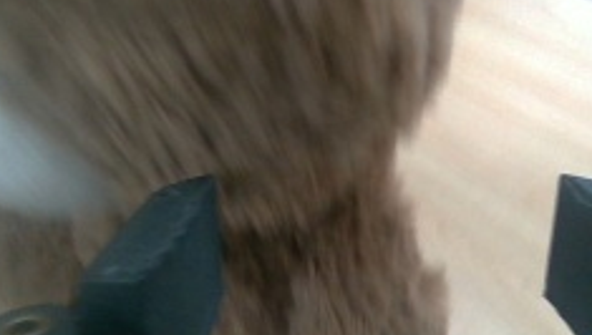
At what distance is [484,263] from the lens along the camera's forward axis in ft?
0.909

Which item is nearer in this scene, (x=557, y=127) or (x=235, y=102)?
(x=235, y=102)

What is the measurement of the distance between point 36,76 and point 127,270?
50 mm

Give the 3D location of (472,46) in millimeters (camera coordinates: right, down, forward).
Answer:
(130, -89, 396)

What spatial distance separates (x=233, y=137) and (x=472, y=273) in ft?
0.681

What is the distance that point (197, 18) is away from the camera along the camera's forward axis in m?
0.097

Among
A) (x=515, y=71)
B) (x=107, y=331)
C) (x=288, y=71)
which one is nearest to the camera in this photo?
(x=107, y=331)

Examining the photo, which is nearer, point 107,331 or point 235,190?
point 107,331

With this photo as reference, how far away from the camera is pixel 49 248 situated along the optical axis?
1.032 ft

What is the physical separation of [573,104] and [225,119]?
1.029ft

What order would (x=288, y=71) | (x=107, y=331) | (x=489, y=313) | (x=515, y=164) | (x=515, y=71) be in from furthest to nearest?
(x=515, y=71) → (x=515, y=164) → (x=489, y=313) → (x=288, y=71) → (x=107, y=331)

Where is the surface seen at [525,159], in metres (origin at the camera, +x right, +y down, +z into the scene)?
(0.138, -0.005, 0.320)

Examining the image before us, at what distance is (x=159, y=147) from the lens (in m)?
0.106

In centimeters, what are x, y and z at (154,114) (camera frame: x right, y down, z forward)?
(-2.6, -1.0, 10.3)

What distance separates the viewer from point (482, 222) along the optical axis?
11.56 inches

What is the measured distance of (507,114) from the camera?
347 mm

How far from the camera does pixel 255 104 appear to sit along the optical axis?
0.101 m

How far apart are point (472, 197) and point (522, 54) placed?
14.2 cm

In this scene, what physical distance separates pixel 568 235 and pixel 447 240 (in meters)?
0.202

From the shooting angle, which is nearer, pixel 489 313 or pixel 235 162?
pixel 235 162

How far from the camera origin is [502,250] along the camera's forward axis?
0.922ft

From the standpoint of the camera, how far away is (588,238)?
8.5 cm
